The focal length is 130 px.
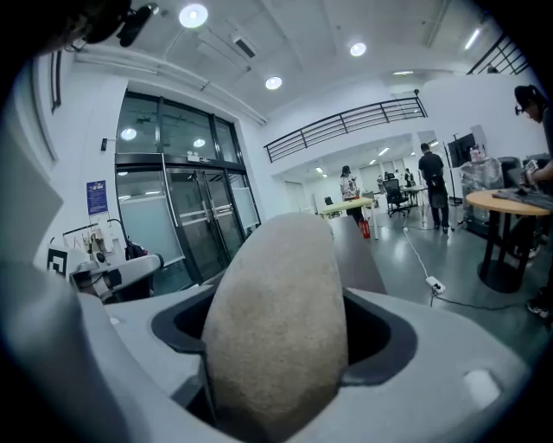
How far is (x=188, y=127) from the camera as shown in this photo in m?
2.429

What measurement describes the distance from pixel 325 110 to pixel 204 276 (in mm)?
5921

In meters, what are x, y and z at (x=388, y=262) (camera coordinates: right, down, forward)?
(1.392, 0.517, 1.325)

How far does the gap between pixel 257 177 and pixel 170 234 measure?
9.413ft

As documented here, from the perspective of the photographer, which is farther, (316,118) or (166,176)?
(316,118)

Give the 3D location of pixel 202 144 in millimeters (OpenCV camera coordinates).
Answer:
(-1925, -1956, 2784)

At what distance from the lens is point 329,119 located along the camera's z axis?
358.4 centimetres

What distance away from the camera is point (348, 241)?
0.653 metres

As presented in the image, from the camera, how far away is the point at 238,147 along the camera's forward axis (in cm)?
375.5

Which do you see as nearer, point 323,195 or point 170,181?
point 170,181

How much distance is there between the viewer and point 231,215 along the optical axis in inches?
126.28

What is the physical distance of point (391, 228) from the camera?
225.6 cm

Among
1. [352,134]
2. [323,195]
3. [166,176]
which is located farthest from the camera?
[323,195]

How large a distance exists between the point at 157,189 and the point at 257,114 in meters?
4.101

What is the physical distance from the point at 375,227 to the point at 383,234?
0.357 m

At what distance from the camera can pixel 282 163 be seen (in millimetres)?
4503

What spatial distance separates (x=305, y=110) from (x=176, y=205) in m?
4.977

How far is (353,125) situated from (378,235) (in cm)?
356.3

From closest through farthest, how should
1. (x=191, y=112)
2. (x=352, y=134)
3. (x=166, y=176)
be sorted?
(x=166, y=176), (x=191, y=112), (x=352, y=134)

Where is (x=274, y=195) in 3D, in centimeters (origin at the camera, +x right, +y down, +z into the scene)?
(-13.8, -96.2, 467.4)

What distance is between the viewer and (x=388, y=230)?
223.6 centimetres

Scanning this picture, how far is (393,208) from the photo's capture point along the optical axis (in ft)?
10.632
